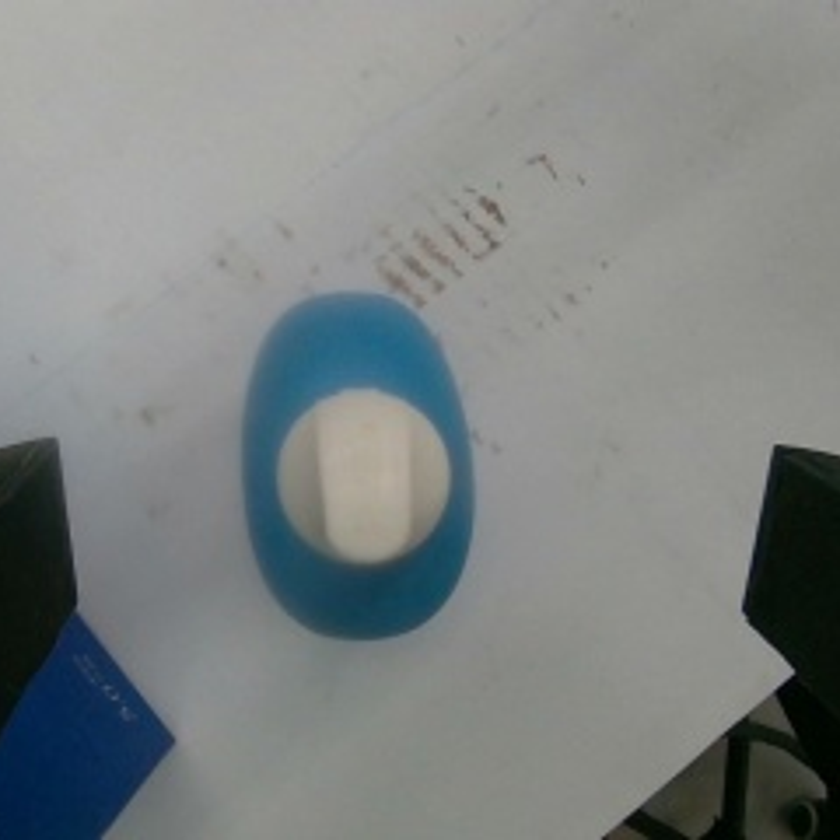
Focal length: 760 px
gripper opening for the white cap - 3.1 cm
